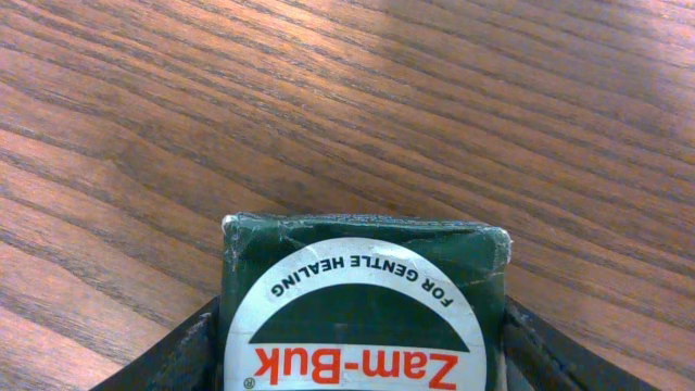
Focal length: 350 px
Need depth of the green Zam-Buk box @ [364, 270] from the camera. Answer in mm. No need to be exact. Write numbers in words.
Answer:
Seventy-five millimetres.
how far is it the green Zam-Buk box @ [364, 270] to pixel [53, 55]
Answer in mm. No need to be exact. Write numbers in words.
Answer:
One hundred fourteen millimetres.
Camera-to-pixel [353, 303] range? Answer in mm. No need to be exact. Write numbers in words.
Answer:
Seventy-four millimetres.
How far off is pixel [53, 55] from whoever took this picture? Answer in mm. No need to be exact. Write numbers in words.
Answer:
One hundred six millimetres.
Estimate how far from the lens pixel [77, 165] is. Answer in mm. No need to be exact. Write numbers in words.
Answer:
One hundred four millimetres.
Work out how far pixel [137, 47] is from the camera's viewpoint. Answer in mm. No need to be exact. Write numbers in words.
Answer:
One hundred six millimetres.
